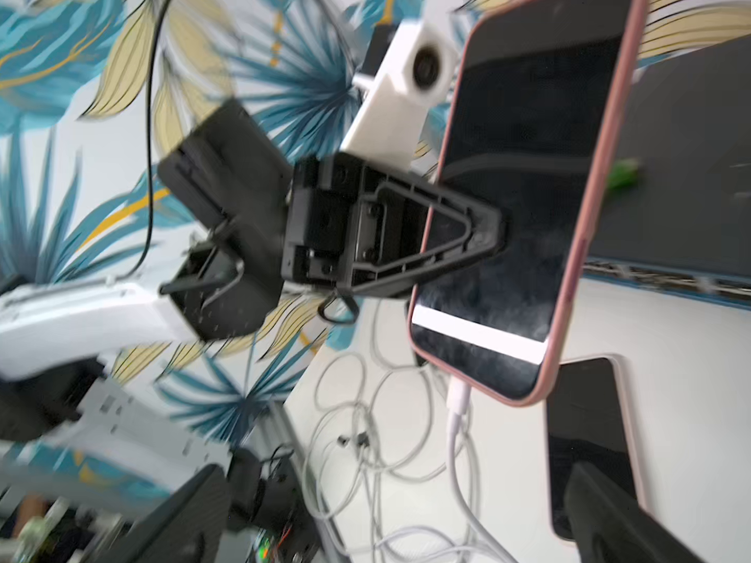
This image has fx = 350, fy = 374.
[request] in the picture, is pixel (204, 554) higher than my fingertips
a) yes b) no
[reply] b) no
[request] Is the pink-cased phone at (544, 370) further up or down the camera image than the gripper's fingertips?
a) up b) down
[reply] a) up
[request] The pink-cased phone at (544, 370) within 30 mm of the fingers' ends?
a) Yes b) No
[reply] b) No
